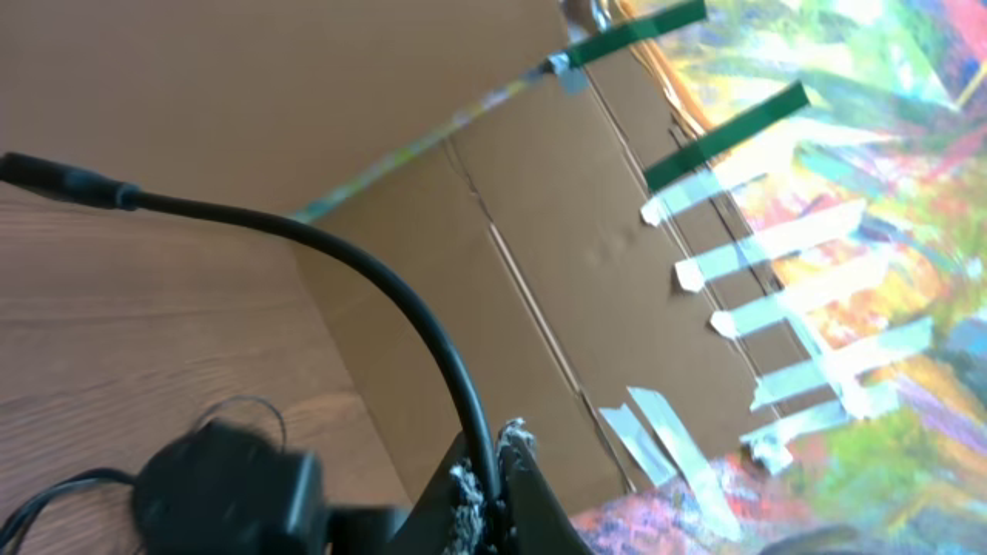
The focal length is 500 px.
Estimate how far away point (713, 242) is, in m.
0.924
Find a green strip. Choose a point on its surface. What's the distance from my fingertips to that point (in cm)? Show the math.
Where the fingertips would meet: pixel (490, 455), depth ≈ 9.5 cm
Green strip: pixel (773, 110), depth ≈ 89.8 cm
Ahead = object depth - fingertip depth = 89.8 - 9.5 = 80.3 cm
Right of the fingertips ≈ 50.3 cm
Down from the fingertips ≈ -33.7 cm
Distance = √(ahead² + right² + down²) = √(80.3² + 50.3² + (-33.7)²) = 100.6 cm
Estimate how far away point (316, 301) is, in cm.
113.9
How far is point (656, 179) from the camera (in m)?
0.948
